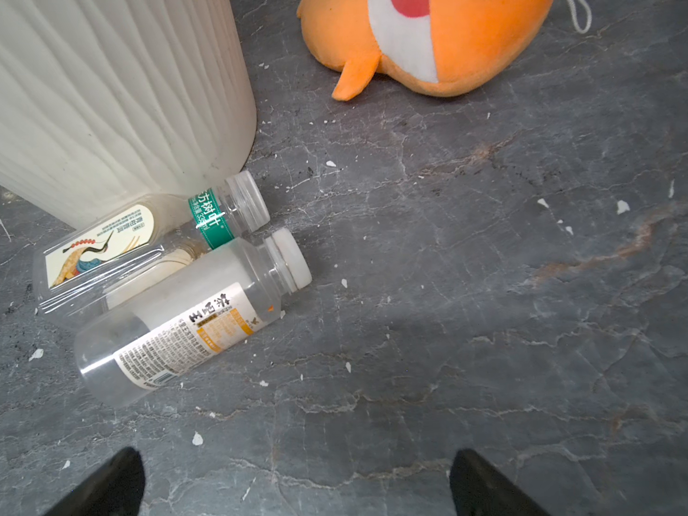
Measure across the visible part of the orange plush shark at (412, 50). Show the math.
Physical span ≈ 17.3 cm
Edge pixels: (309, 50), (523, 50)
Span in pixels = 523 - 309 = 214 px
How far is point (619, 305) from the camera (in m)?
0.196
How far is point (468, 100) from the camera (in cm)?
27.3
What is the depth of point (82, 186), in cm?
20.9
